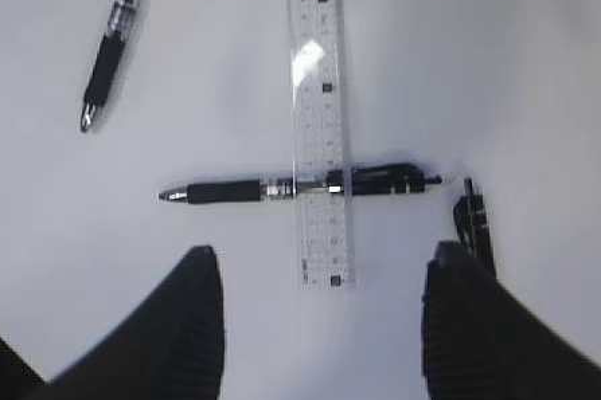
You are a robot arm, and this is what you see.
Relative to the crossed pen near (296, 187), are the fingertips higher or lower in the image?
Lower.

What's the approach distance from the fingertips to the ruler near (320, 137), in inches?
8.3 inches.

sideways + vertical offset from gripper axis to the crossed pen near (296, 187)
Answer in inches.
0.3 inches to the left and 3.9 inches down.

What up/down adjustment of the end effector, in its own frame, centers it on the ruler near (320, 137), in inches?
2.9 inches down.

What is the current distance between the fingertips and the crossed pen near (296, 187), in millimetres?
222 millimetres.

